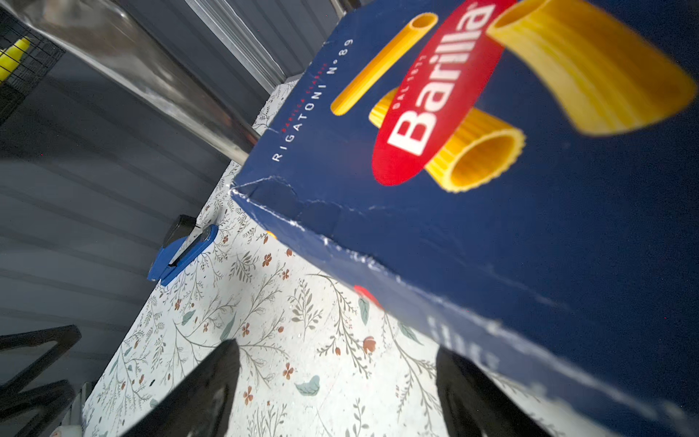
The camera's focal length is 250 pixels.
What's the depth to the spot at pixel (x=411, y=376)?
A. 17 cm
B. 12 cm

A.

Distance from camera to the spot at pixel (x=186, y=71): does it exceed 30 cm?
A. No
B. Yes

A.

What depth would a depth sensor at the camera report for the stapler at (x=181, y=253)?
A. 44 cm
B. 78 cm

A.

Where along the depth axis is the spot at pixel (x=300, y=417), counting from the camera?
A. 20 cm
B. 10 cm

A.

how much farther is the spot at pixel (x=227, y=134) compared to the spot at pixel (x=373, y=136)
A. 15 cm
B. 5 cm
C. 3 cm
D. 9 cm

D.

